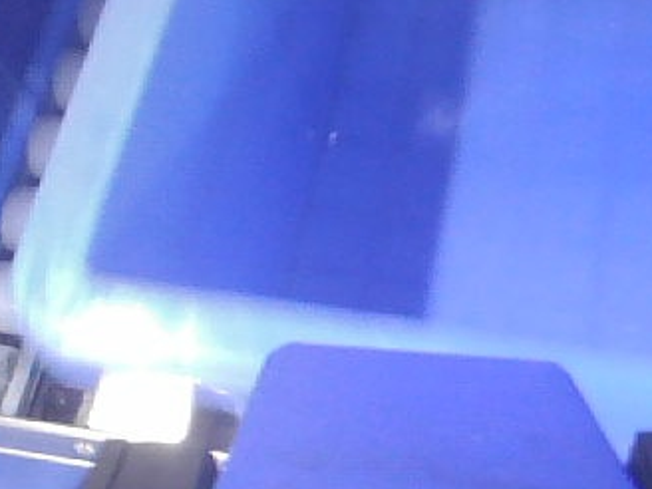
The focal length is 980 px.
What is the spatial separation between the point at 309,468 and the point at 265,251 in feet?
0.885

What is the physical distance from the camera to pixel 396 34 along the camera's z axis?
0.438 m

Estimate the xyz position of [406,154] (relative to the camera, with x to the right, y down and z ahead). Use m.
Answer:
(0.034, -0.038, 0.411)

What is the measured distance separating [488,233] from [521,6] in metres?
0.115

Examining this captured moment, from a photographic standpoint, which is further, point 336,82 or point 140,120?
point 336,82

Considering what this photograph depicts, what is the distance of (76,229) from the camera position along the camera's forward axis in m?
0.231

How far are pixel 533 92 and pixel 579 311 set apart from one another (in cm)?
10.2

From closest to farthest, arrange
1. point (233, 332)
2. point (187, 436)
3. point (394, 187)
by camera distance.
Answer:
point (233, 332)
point (187, 436)
point (394, 187)

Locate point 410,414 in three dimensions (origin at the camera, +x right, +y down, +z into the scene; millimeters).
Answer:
(9, 17, 99)

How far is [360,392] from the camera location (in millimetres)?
105

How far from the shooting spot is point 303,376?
109 millimetres

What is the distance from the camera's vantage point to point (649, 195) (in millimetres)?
387

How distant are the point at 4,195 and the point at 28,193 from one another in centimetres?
1.2

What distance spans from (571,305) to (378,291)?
7.5 cm

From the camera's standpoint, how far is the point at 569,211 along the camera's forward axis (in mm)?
388

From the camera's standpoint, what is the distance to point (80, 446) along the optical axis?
386 mm

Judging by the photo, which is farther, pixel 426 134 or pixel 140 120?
pixel 426 134

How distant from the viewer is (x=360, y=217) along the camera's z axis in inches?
15.77

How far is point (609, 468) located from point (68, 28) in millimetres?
411

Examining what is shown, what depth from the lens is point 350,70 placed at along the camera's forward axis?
1.418 ft

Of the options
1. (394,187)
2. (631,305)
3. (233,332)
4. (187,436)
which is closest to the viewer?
(233,332)

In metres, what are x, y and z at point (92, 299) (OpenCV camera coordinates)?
(-0.051, 0.012, 0.225)

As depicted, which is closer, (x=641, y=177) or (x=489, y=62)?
(x=641, y=177)
